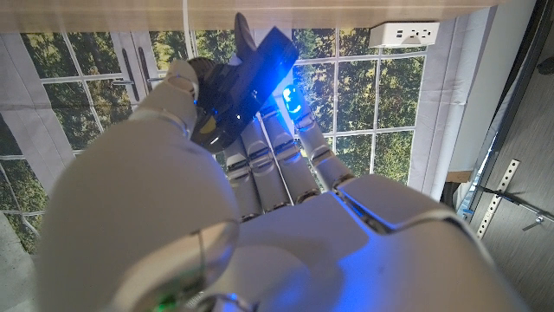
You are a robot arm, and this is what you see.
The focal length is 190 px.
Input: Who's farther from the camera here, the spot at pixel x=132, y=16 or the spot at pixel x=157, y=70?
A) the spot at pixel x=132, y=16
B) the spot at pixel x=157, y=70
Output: B
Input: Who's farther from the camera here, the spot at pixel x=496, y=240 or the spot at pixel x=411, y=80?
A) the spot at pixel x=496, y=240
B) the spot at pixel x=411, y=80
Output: A
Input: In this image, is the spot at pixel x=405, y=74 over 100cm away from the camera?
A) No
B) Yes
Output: A
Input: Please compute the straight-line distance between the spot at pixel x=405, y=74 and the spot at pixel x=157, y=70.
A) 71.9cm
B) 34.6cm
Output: A
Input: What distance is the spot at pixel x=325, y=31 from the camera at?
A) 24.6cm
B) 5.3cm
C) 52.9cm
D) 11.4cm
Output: C
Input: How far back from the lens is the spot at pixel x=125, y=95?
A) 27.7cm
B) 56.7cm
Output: B
